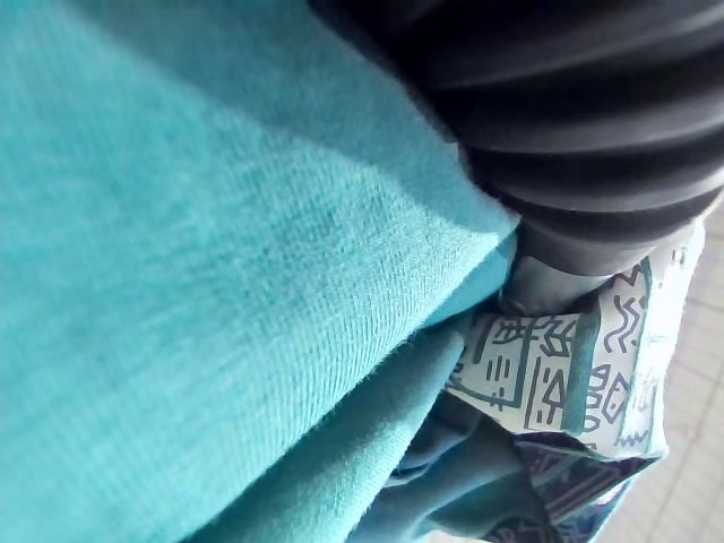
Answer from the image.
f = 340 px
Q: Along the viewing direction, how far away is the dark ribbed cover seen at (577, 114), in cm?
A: The dark ribbed cover seen at (577, 114) sits about 4.3 cm away.
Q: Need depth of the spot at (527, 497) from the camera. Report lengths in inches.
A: The depth is 3.8 in.
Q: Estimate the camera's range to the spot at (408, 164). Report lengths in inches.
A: The depth is 2.0 in.
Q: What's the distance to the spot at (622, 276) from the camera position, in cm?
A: Around 8.4 cm.
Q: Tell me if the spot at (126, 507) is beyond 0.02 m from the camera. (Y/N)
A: Y
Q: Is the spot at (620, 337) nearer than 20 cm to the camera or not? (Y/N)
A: Y
